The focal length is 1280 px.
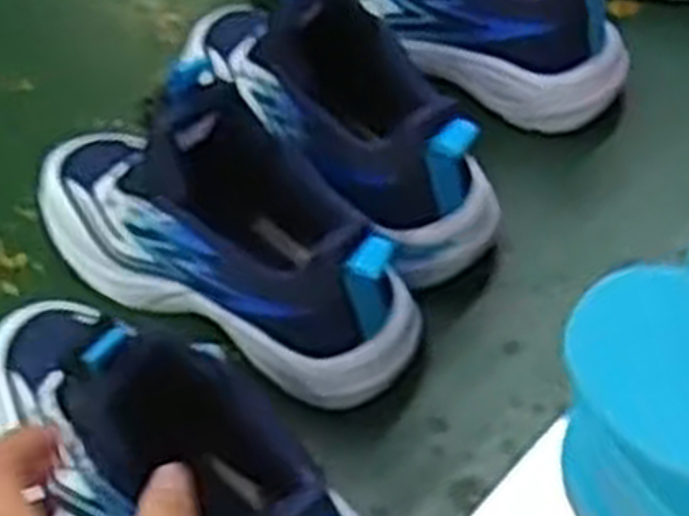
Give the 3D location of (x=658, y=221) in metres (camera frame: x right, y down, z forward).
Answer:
(0.164, -0.019, 0.658)

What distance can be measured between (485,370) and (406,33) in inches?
8.00

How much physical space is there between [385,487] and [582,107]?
9.54 inches

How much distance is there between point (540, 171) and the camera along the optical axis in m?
0.69

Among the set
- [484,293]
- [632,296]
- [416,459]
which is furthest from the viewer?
[484,293]

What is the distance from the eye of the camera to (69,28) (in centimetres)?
107.2

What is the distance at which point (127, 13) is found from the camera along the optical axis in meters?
1.09

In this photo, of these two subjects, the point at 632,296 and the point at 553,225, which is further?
the point at 553,225

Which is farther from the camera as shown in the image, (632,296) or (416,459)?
(416,459)

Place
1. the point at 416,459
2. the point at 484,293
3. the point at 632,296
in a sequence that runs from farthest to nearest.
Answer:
the point at 484,293 > the point at 416,459 > the point at 632,296

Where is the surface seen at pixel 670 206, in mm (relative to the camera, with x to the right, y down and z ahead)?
(172, -27, 665)

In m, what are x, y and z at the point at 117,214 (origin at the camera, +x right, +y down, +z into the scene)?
(-0.109, -0.021, 0.629)

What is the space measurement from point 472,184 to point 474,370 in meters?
0.09

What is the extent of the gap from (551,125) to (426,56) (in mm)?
78

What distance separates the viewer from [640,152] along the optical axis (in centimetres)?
69.5

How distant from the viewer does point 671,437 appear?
0.44 metres

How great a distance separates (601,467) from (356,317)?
0.14 meters

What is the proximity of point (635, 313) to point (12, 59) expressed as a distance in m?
0.72

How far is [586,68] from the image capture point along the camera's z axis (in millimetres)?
679

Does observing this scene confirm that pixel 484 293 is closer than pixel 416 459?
No

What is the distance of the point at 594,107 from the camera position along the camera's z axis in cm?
68.8

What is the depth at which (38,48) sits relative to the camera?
1.06 meters

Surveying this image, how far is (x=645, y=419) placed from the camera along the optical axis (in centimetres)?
45.1
